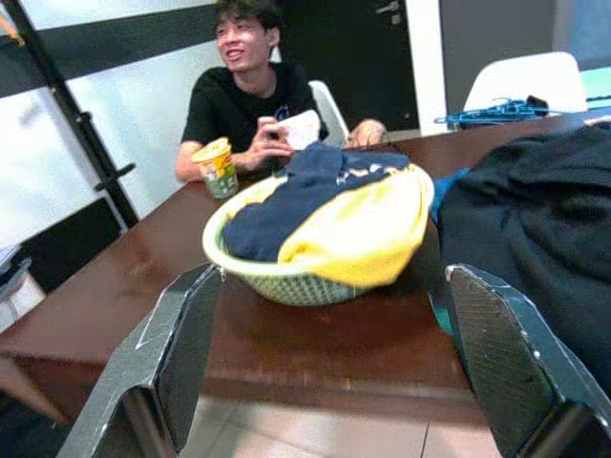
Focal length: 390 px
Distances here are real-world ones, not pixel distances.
How far is it from the spot at (272, 395) over to the spot at (574, 135)? Round it.
=> Roughly 36 centimeters in a straight line.
Does the gap between the lens and the spot at (581, 129) exceed 20 centimeters? (Y/N)
=> Y
Looking at this photo, what's the depth of the spot at (272, 395)? Round it.
=> Around 33 centimeters.
